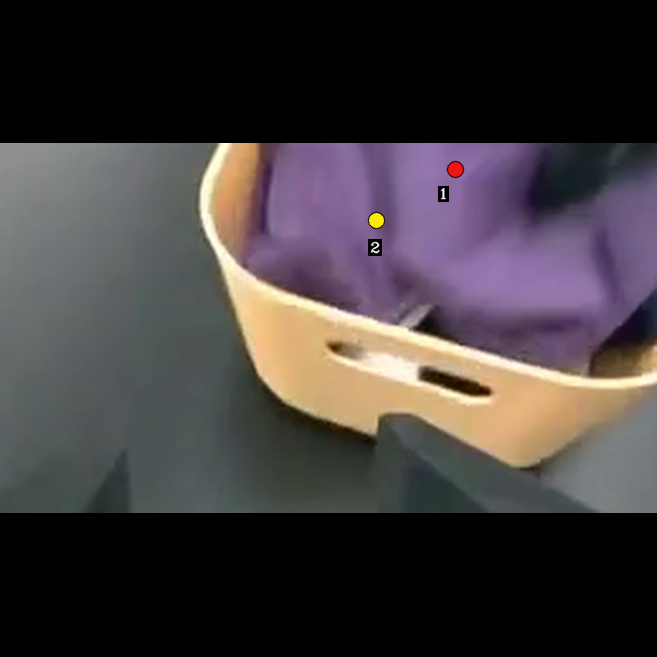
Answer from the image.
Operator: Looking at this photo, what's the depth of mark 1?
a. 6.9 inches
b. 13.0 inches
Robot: b
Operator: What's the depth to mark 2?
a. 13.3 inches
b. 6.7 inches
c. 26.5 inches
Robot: a
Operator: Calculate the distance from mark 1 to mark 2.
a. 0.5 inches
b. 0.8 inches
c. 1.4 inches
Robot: c
